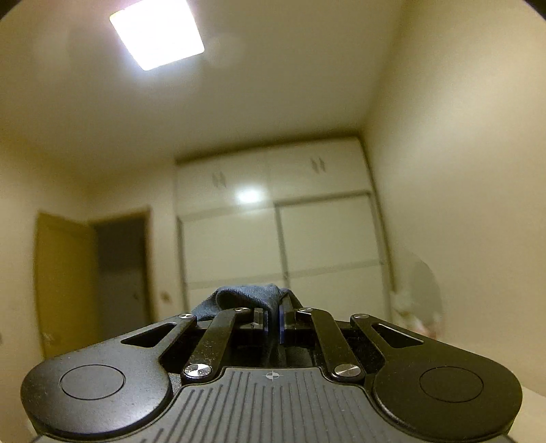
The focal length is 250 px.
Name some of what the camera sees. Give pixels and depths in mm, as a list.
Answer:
- wardrobe doors (327, 239): 2135 mm

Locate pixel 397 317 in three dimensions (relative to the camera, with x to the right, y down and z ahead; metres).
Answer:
(0.915, 0.600, 1.716)

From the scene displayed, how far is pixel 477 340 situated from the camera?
0.883 m

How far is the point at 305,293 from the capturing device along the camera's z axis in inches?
81.61

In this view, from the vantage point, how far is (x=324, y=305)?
2.035 metres

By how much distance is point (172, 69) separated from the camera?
4.578 feet

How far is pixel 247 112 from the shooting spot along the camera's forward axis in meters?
1.917

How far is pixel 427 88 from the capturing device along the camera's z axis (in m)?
1.067

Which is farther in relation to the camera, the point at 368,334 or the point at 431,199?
the point at 431,199

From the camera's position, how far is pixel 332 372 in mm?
59

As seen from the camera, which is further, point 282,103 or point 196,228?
point 196,228

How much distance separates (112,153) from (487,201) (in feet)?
9.489

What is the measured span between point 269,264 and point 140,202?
1.463 metres

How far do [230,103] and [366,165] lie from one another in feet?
4.237

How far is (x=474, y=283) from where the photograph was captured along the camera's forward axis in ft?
3.105

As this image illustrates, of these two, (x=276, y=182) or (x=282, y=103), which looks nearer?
(x=282, y=103)

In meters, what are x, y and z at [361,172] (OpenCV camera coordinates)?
(0.770, -0.579, 2.170)

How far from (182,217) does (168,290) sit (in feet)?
2.253
